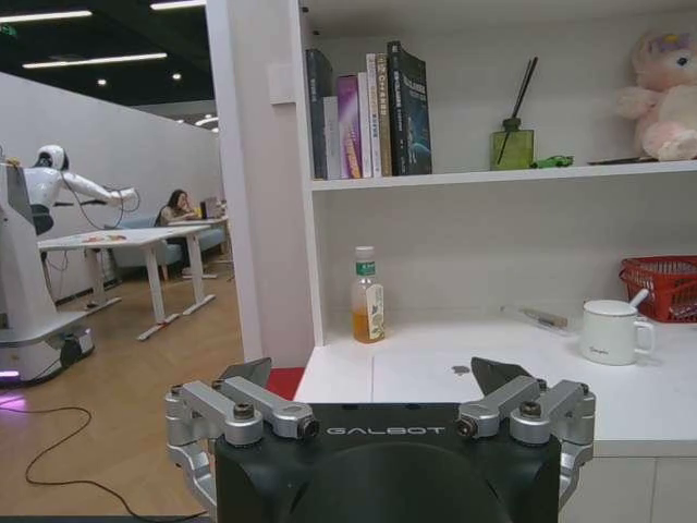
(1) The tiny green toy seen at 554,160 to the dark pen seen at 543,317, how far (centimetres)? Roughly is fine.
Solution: about 34 centimetres
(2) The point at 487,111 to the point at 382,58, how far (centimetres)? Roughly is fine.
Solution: about 32 centimetres
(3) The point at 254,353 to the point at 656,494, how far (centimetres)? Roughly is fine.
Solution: about 87 centimetres
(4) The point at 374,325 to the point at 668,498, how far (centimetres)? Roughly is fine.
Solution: about 51 centimetres
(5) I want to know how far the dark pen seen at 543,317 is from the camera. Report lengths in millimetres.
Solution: about 914 millimetres
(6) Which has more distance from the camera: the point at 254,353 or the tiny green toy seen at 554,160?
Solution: the point at 254,353
